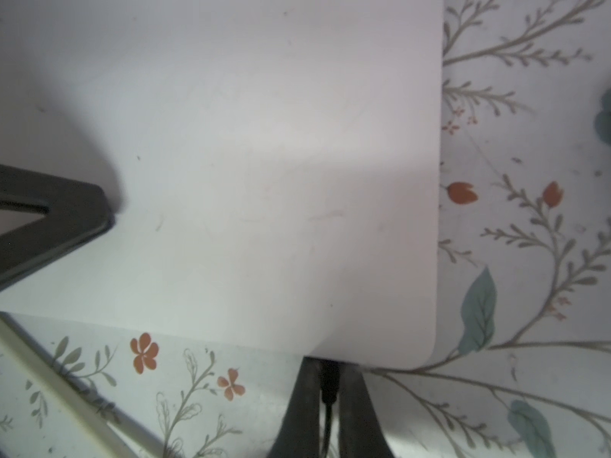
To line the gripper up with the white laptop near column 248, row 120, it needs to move 1.2 in to the left.
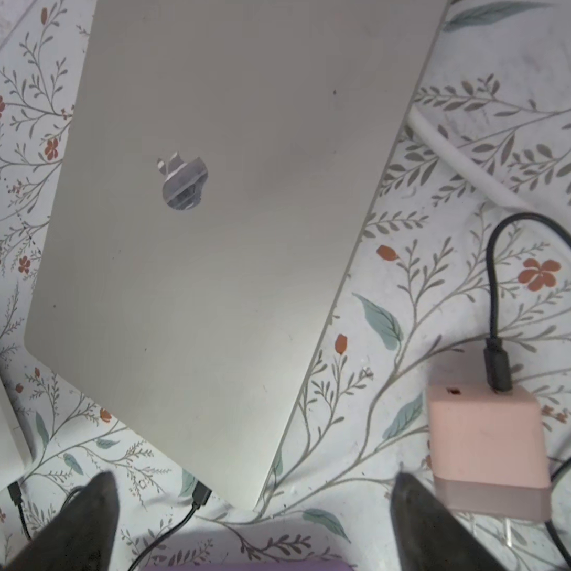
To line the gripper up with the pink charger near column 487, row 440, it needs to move 3.7 in to the right.
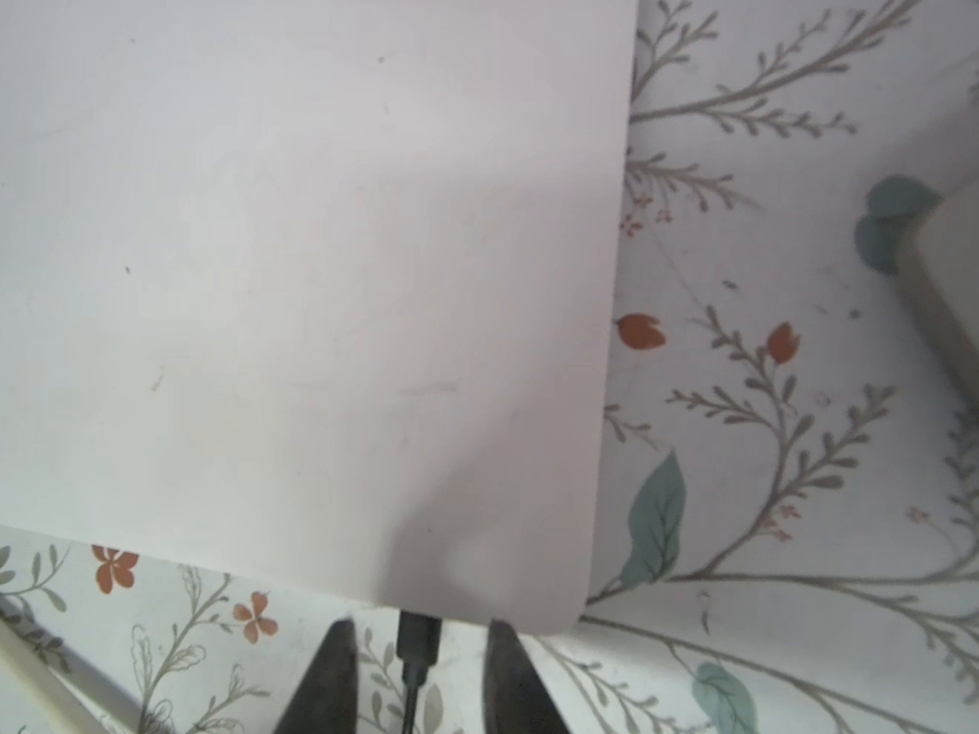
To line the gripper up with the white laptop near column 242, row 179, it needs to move 1.6 in to the left.
